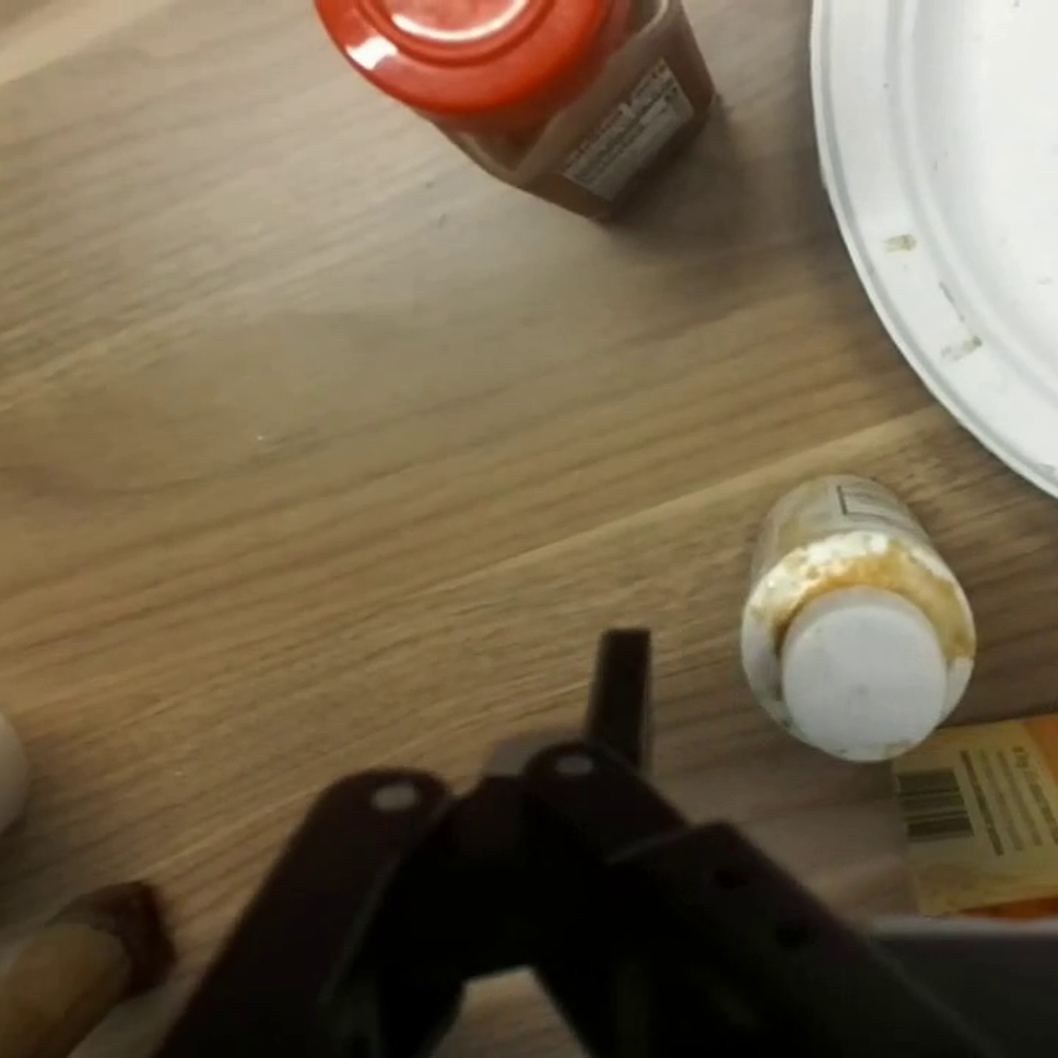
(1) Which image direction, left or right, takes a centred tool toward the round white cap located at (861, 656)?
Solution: right
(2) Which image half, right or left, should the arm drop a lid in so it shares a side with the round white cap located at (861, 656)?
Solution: right
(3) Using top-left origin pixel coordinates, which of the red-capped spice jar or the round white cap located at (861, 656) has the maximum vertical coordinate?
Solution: the round white cap
